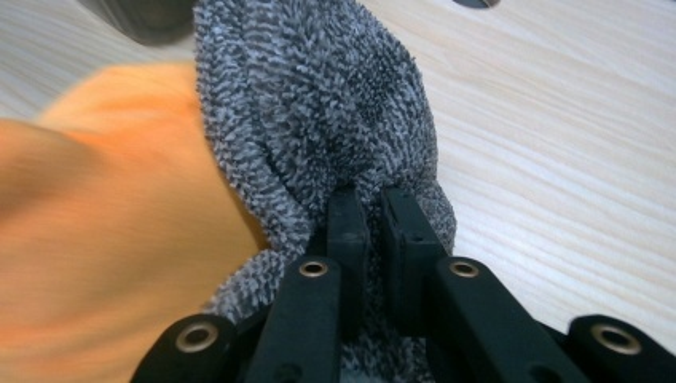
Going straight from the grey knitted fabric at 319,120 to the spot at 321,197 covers 2.2 cm.
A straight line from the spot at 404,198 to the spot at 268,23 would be 5.8 cm long.
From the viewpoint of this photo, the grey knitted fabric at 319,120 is 9.4 cm away.
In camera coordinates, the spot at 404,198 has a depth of 9.7 cm.
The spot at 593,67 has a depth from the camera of 25.8 cm.
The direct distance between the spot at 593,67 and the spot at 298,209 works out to 27.9 cm.
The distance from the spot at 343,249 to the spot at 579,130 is 22.9 cm.
